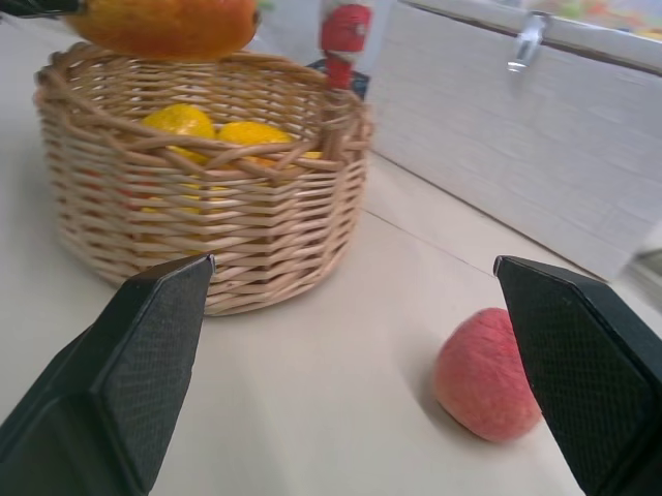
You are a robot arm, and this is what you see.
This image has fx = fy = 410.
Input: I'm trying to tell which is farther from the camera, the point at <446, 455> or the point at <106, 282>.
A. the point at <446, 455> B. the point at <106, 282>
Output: B
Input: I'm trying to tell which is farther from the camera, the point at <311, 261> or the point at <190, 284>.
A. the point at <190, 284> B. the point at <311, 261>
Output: B
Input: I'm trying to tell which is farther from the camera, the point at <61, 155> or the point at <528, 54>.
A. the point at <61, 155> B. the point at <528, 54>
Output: B
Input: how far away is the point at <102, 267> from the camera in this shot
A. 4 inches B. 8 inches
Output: B
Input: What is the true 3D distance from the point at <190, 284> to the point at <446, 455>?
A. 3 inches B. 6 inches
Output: B
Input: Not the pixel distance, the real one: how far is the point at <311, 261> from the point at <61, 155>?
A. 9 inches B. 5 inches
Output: B
